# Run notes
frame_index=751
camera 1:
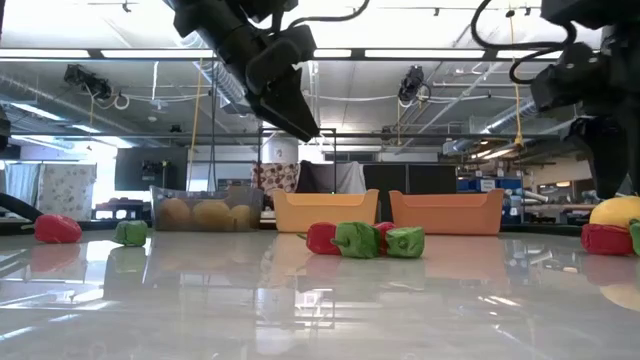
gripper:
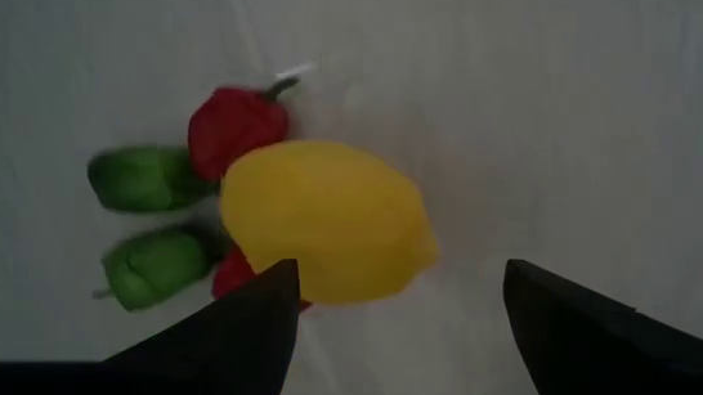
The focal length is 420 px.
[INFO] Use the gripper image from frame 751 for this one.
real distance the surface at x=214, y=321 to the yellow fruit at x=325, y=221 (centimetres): 5.4
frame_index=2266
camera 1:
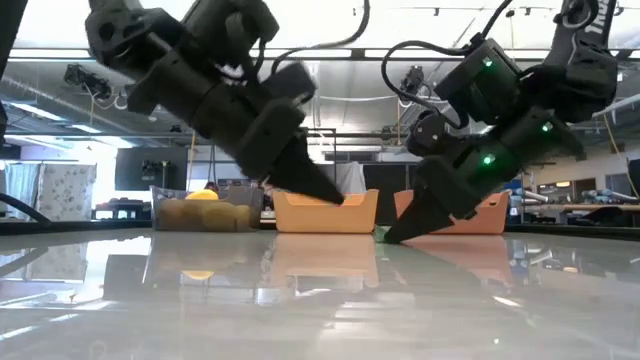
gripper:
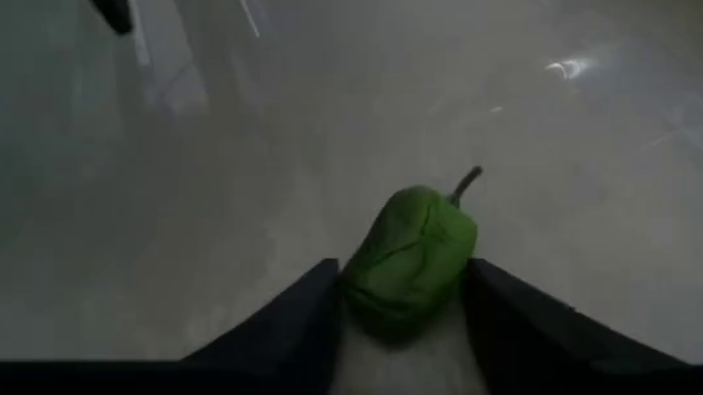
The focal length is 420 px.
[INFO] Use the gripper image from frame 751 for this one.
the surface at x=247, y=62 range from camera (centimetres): 16.0
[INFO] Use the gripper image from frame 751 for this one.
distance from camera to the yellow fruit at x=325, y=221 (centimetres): 12.1
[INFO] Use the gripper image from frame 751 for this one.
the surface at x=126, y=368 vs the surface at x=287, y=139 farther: surface at x=287, y=139
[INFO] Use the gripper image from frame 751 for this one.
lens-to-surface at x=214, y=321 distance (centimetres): 7.1
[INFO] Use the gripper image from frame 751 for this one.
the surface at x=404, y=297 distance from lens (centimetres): 16.8
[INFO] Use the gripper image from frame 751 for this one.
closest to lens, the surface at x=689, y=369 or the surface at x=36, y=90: surface at x=689, y=369
